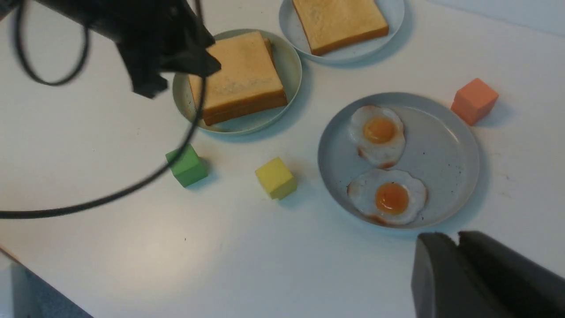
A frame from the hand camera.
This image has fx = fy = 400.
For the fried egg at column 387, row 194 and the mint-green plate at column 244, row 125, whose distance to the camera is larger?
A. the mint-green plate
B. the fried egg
A

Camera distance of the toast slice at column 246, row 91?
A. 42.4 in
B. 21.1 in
B

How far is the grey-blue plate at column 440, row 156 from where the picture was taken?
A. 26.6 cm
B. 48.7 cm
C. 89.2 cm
B

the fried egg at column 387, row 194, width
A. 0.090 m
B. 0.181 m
A

